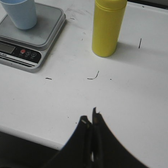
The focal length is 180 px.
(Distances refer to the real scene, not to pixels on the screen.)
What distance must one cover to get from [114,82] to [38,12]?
277 mm

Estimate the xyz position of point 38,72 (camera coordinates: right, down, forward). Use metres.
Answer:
(-0.109, -0.027, 0.431)

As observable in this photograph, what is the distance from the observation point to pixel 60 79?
422mm

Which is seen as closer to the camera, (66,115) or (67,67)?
(66,115)

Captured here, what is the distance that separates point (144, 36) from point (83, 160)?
1.612 ft

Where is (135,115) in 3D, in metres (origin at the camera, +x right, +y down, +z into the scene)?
(0.110, 0.068, 0.381)

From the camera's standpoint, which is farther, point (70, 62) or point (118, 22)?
point (70, 62)

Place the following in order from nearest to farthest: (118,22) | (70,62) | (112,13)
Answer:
(112,13) → (118,22) → (70,62)

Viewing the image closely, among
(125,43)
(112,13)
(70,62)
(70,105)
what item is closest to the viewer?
(112,13)

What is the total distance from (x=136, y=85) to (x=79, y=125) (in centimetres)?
34.7

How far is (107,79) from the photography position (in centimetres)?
42.6

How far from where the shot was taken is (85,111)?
38.5cm

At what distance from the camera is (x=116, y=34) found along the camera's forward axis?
40.0 cm

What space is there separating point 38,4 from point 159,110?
416mm

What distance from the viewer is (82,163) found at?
6.5cm

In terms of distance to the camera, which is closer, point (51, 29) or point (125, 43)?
point (51, 29)

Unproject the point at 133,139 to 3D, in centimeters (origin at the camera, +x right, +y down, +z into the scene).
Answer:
(9.9, 11.2, 35.6)

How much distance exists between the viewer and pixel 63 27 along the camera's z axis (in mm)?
505

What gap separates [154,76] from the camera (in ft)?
1.42

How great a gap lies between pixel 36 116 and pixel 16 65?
5.31 inches

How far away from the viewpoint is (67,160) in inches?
2.66

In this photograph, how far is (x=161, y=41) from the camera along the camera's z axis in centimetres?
48.7

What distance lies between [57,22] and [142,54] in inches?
9.44
